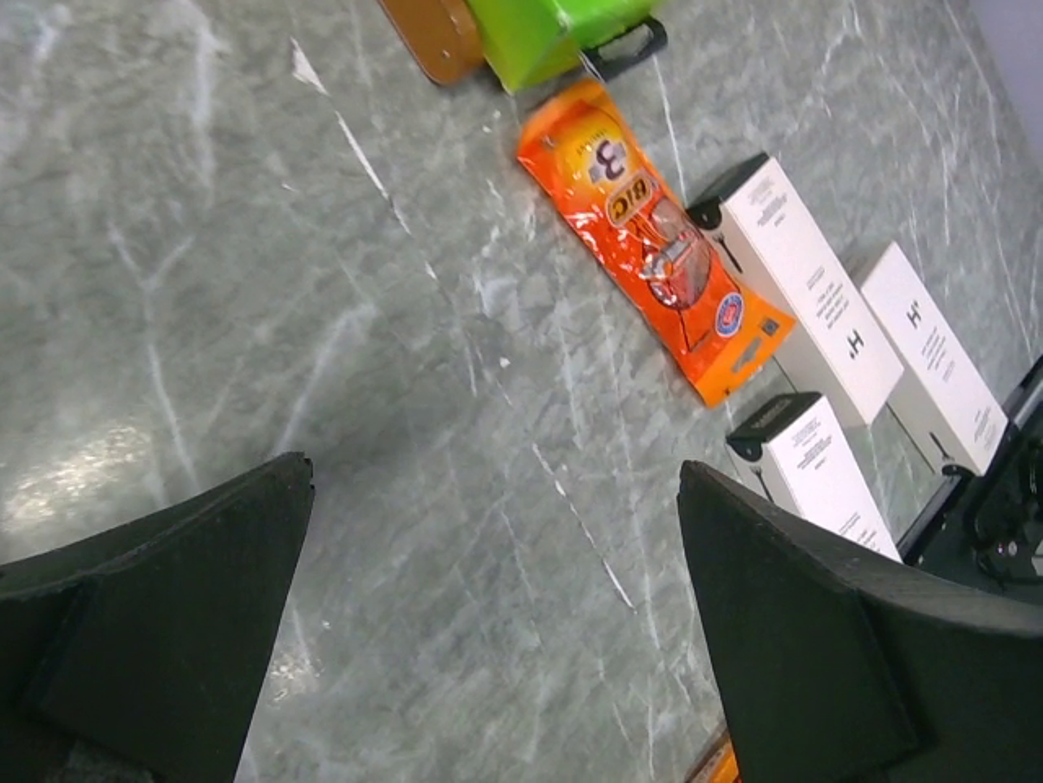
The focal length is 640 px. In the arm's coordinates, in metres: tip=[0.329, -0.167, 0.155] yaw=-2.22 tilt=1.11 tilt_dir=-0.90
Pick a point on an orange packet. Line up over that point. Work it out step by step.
Orange packet: at (660, 263)
Where the gripper would land: (359, 485)
Offset right in the image: about 0.146 m
Offset up in the image: about 0.118 m
Image right, in the arm's axes = (cos(yaw), sin(yaw)) = (cos(-2.22), sin(-2.22)) = (-0.605, -0.797)
Image up, in the arm's axes = (-sin(yaw), cos(yaw)) = (0.797, -0.605)
Move = offset right * image right + offset up * image up = 0.146 * (-0.605, -0.797) + 0.118 * (0.797, -0.605) = (0.006, -0.188) m
Target = tip + move = (0.329, -0.167) + (0.006, -0.188) = (0.335, -0.355) m
Distance to move = sqrt(0.006^2 + (-0.188)^2) = 0.188 m
Already lined up (within 0.02 m)? 0.188 >= 0.02, so no
